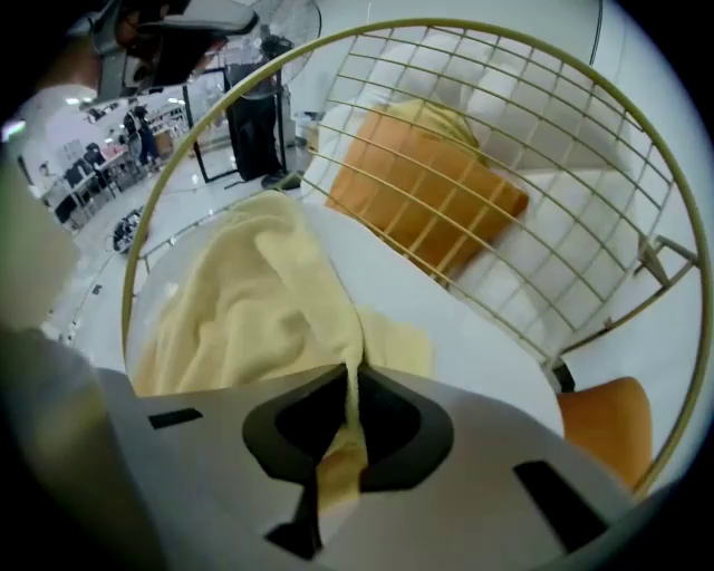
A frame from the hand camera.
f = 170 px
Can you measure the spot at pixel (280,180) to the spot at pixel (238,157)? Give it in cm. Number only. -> 49.7
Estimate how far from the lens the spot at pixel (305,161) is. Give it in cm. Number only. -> 163.2
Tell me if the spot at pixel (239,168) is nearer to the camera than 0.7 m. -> No
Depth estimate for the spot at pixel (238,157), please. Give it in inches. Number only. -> 42.6
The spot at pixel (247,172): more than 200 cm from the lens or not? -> No
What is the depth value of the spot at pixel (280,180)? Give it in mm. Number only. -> 1164
